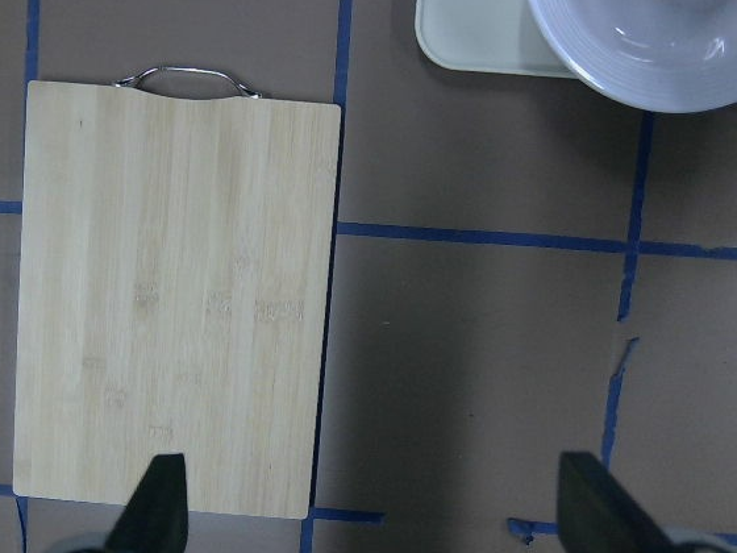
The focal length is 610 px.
Before approaching the round plate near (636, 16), how far must I move horizontally and vertically to be lined up?
Right: 23.0 centimetres, up: 20.3 centimetres.
Ignoring left-right and up-down, how far ahead of the fingers along the gripper's pointing direction is the round plate?
Approximately 32.6 centimetres.
